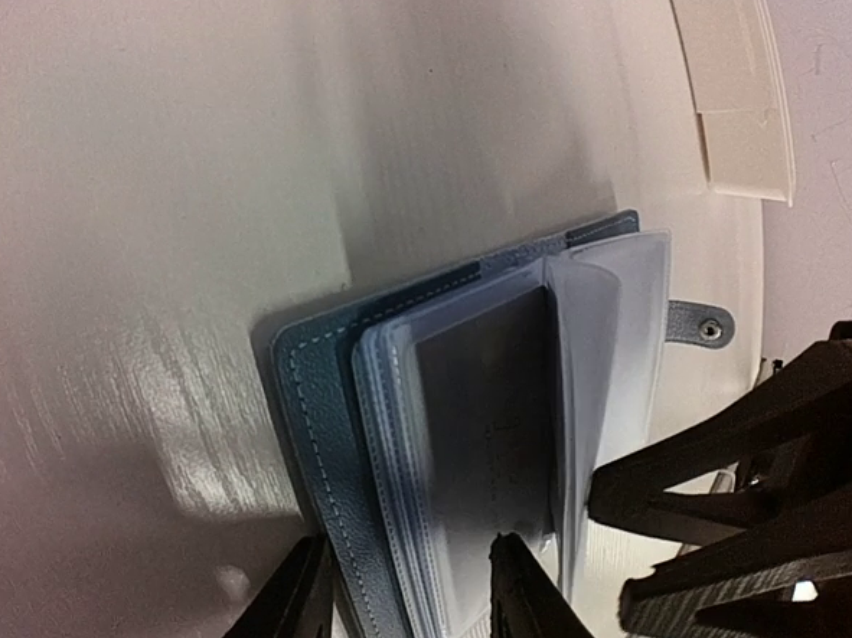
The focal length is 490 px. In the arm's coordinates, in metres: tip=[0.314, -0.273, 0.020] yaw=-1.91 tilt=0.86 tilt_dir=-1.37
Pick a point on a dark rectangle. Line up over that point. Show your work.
Dark rectangle: pixel (489, 416)
Spot straight below the gripper: (374, 543)
Error right in the picture ~ 0.036 m
Error up in the picture ~ 0.023 m
Picture right, in the arm's axes = (cos(yaw), sin(yaw)) = (cos(-1.91), sin(-1.91)) = (-0.333, -0.943)
Picture up, in the arm's axes = (-sin(yaw), cos(yaw)) = (0.943, -0.333)
Move = error right * picture right + error up * picture up = 0.036 * (-0.333, -0.943) + 0.023 * (0.943, -0.333) = (0.010, -0.042) m
New position = tip + move = (0.314, -0.273) + (0.010, -0.042) = (0.324, -0.315) m
Distance to move = sqrt(0.010**2 + (-0.042)**2) = 0.043 m
Lined up to begin with (within 0.02 m)? 0.043 >= 0.02, so no
